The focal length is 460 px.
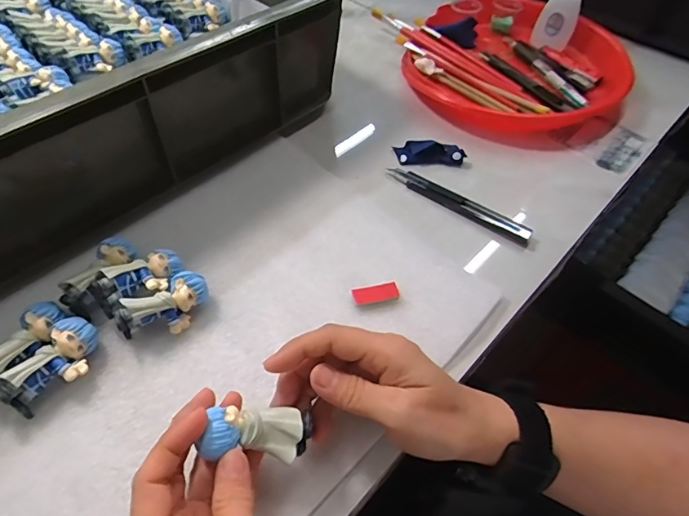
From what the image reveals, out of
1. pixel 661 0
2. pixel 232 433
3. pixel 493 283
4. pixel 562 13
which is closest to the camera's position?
pixel 232 433

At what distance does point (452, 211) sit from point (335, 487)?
0.797 feet

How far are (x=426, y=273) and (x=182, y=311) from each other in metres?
0.188

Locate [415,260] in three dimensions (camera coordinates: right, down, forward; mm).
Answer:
(58, 2, 379)

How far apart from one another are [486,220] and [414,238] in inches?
2.60

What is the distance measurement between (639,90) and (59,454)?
62.6 cm

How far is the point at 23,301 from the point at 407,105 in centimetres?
40.3

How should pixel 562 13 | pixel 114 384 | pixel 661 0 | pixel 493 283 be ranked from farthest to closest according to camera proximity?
pixel 661 0
pixel 562 13
pixel 493 283
pixel 114 384

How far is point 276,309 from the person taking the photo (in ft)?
1.141

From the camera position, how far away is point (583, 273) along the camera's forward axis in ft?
1.832

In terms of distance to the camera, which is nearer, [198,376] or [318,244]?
[198,376]

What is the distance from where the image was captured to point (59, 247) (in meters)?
0.369

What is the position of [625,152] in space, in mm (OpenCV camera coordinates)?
(283, -107, 464)

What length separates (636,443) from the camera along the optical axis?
29.0 cm

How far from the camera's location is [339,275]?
0.364 metres

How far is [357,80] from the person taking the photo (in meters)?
0.522

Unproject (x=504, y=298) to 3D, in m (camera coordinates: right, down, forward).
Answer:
(0.124, 0.031, 0.364)

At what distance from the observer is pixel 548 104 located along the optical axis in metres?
0.490

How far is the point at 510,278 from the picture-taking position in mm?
375

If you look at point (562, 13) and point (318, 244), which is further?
point (562, 13)

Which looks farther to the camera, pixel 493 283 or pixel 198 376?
pixel 493 283

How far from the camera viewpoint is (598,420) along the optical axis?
30.0 cm
